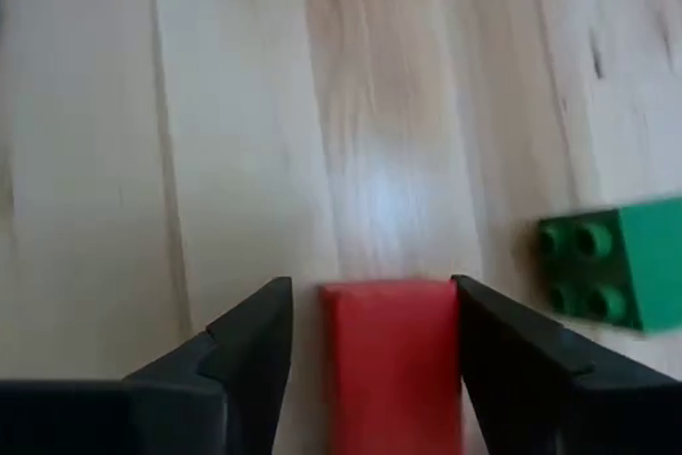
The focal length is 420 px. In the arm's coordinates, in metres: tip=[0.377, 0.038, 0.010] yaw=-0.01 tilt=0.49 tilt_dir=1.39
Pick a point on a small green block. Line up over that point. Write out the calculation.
Small green block: pixel (629, 264)
Going straight down, the gripper lands at: (368, 296)
Gap right in the image ~ 0.059 m
Gap up in the image ~ 0.009 m
Image right, in the arm's axes = (cos(yaw), sin(yaw)) = (cos(-0.01), sin(-0.01)) = (1.000, -0.010)
Image up, in the arm's axes = (-sin(yaw), cos(yaw)) = (0.010, 1.000)
Move = gap right * image right + gap up * image up = 0.059 * (1.000, -0.010) + 0.009 * (0.010, 1.000) = (0.059, 0.008) m
New position = tip + move = (0.377, 0.038) + (0.059, 0.008) = (0.436, 0.046) m
Distance to move = sqrt(0.059**2 + 0.008**2) = 0.060 m
Lined up already (within 0.02 m)? 0.060 >= 0.02, so no
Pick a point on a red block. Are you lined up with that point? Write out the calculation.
Red block: pixel (392, 358)
Going straight down, the gripper lands at: (368, 296)
Gap right in the image ~ 0.002 m
Gap up in the image ~ -0.012 m
Image right, in the arm's axes = (cos(yaw), sin(yaw)) = (cos(-0.01), sin(-0.01)) = (1.000, -0.010)
Image up, in the arm's axes = (-sin(yaw), cos(yaw)) = (0.010, 1.000)
Move = gap right * image right + gap up * image up = 0.002 * (1.000, -0.010) + (-0.012) * (0.010, 1.000) = (0.002, -0.012) m
New position = tip + move = (0.377, 0.038) + (0.002, -0.012) = (0.379, 0.026) m
Distance to move = sqrt(0.002**2 + (-0.012)**2) = 0.012 m
Lined up (within 0.02 m)? 0.012 < 0.02, so yes
